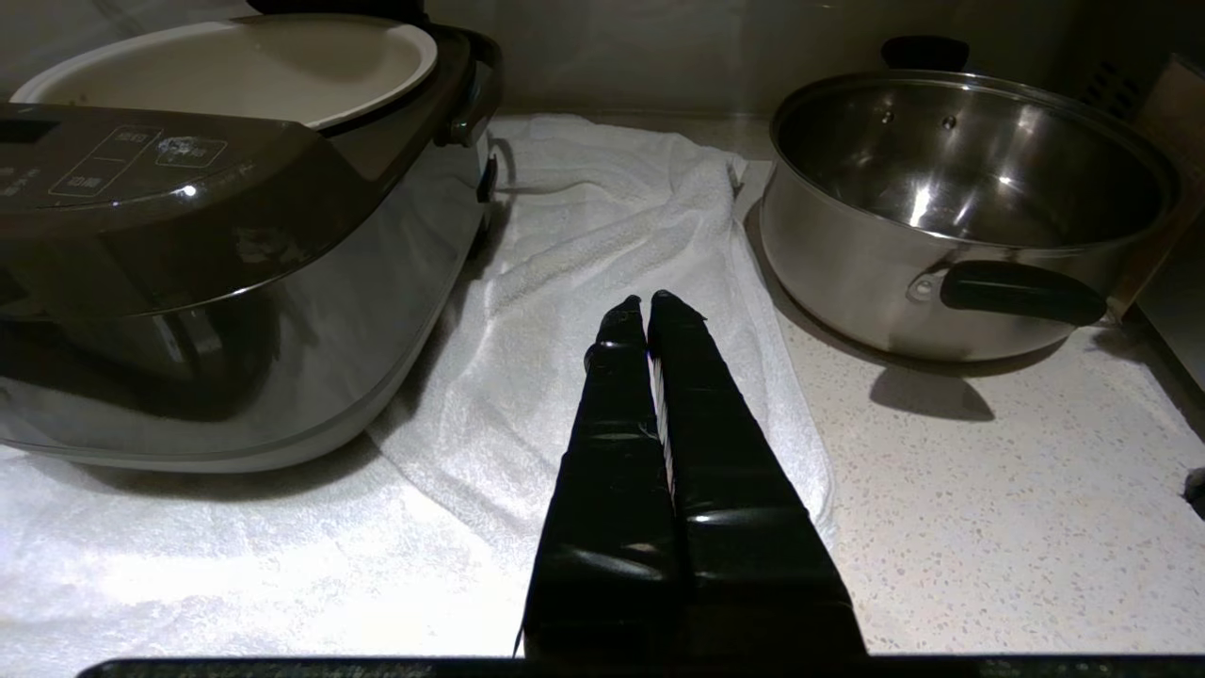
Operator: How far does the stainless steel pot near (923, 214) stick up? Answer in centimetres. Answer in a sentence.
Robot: It's 12.4 centimeters tall.
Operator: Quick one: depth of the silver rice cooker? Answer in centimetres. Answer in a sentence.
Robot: It's roughly 23.2 centimeters from the lens.
